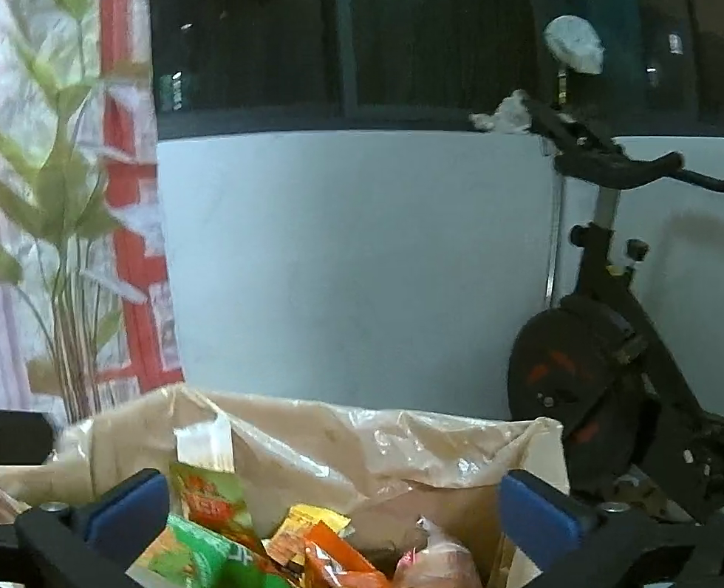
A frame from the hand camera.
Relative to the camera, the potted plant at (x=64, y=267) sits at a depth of 68 cm.
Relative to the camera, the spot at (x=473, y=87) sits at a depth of 156 cm.
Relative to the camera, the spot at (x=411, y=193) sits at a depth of 138 cm.
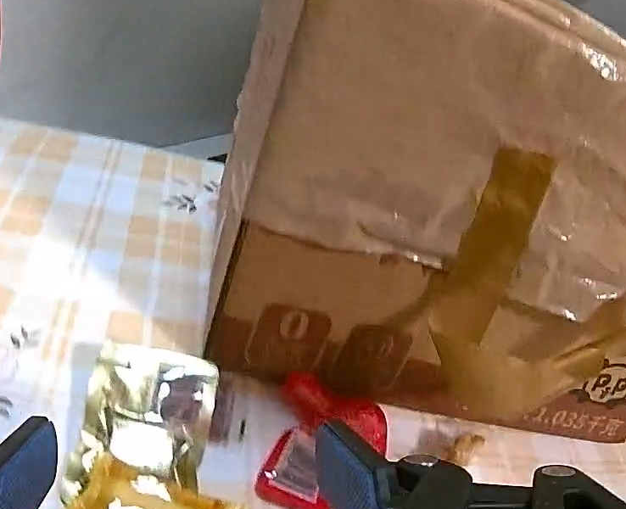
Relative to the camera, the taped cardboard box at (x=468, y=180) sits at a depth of 26 cm.
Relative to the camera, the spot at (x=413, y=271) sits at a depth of 29 cm.
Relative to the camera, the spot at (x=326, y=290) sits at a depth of 29 cm.
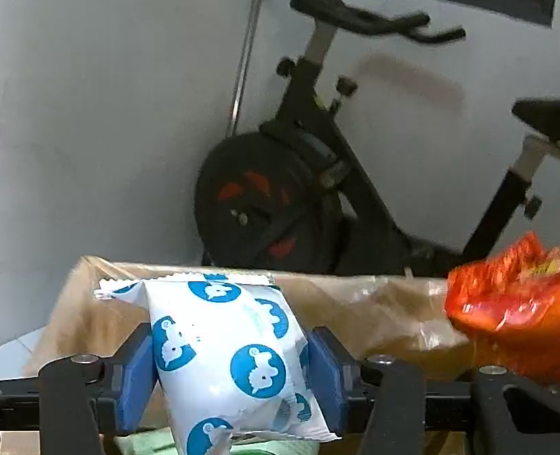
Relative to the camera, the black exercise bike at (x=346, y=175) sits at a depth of 124 cm.
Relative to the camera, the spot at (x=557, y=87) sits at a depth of 113 cm.
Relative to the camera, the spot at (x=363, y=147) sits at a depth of 149 cm.
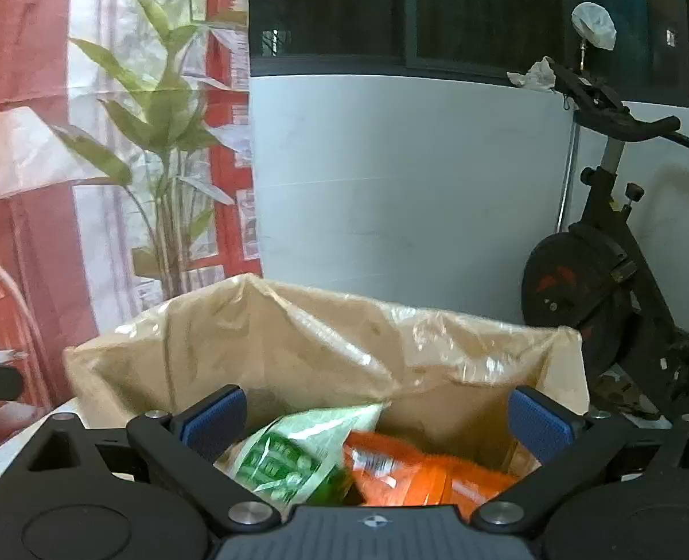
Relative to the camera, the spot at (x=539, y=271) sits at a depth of 130 cm.
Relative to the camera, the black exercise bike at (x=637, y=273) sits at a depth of 93 cm.
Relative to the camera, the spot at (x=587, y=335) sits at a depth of 112 cm.
